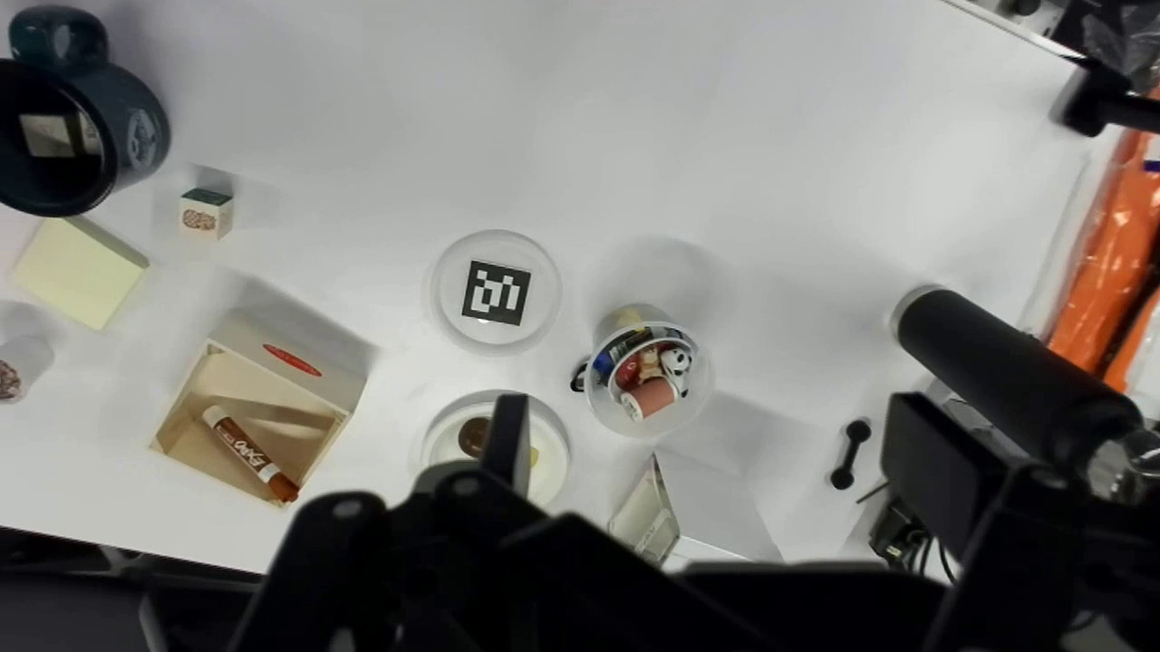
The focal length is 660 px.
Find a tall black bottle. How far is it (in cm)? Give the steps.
Pixel: (1006, 380)
Endpoints: (987, 417), (1037, 340)
Span in the image = sqrt((1037 - 987)^2 + (417 - 340)^2) = 92 px
True span ≈ 7.6 cm
Distance = focal length * true span / span in the image = 660 * 7.6 / 92 = 54.5 cm
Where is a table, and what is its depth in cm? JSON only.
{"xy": [562, 119], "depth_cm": 55.5}
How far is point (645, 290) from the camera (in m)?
0.628
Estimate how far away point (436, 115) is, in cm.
54.5
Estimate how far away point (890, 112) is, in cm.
57.6
